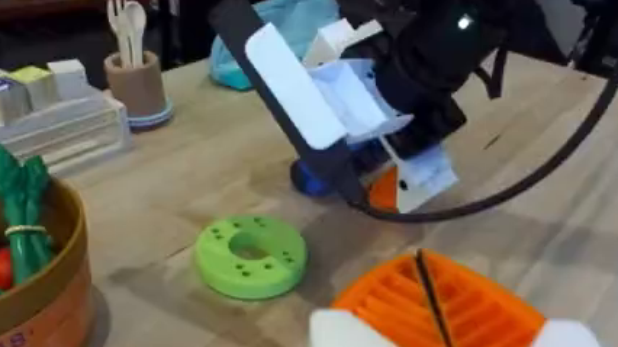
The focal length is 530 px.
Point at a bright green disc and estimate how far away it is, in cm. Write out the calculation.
Pixel: (251, 251)
Edge pixels: (195, 257), (306, 257)
Size in the image = 306 − 195 = 111 px
Physical size ≈ 8.6 cm
Depth = focal length × physical size / size in the image = 530 × 8.6 / 111 = 41.1 cm
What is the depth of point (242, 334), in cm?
37.3
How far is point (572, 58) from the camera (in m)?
1.70
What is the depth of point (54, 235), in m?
0.34
